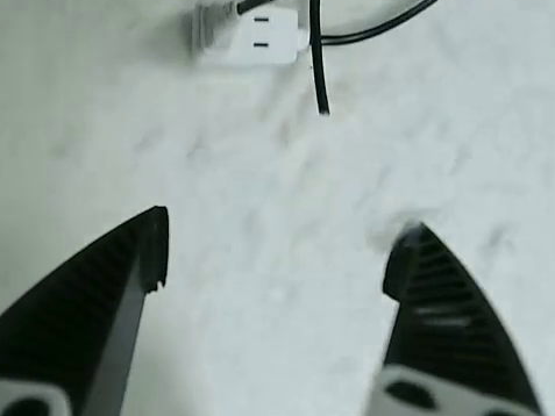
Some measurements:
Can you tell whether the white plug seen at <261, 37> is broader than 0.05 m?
no
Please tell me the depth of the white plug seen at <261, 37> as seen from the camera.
about 0.24 m
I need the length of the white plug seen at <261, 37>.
about 0.06 m
